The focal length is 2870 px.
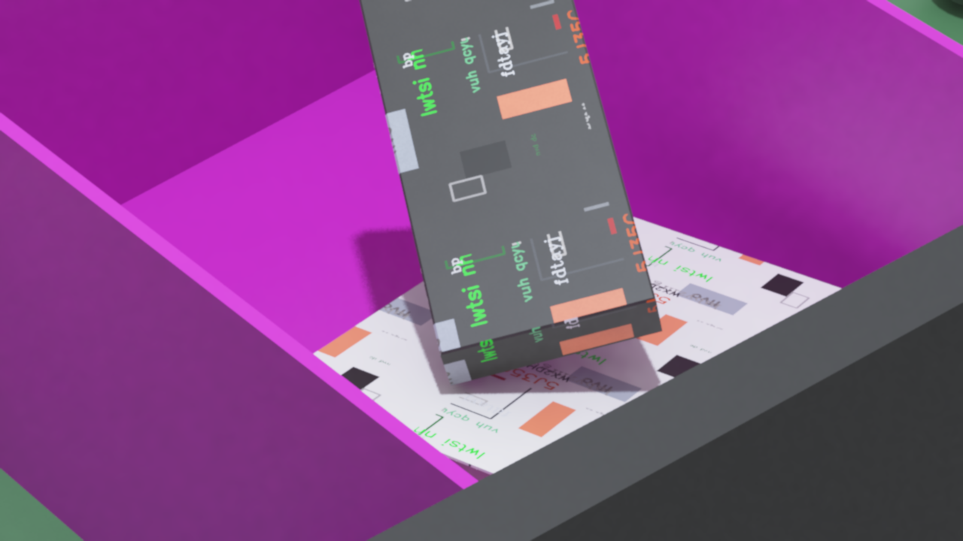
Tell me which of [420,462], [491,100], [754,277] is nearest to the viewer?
[420,462]

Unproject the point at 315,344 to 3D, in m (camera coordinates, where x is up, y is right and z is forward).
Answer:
(-0.030, -0.067, 1.152)

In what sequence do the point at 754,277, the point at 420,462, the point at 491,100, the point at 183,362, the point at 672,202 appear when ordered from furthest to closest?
1. the point at 672,202
2. the point at 754,277
3. the point at 491,100
4. the point at 183,362
5. the point at 420,462

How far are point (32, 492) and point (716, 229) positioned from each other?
30.6cm

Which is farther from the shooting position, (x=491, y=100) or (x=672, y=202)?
(x=672, y=202)

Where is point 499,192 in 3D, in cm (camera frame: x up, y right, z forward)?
(2.8, 0.6, 102.7)

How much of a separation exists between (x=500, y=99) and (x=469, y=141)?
0.021m

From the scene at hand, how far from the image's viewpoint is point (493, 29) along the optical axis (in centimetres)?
106.1

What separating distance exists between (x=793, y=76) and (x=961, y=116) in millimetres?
81

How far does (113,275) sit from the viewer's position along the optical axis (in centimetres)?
96.2

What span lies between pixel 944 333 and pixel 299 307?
518 millimetres

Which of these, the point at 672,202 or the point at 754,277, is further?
the point at 672,202

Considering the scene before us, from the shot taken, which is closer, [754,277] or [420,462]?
[420,462]

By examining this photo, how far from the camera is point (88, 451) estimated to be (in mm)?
1031

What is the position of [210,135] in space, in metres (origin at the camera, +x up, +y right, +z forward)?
(0.058, -0.116, 1.226)

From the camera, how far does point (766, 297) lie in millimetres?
1104

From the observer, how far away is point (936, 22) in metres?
1.358

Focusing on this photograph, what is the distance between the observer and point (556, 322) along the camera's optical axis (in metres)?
0.998

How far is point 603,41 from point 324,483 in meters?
0.331

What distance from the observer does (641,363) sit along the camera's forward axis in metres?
1.048

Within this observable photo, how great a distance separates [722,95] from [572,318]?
190mm

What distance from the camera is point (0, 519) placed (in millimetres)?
1071

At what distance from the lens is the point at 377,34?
106.8cm
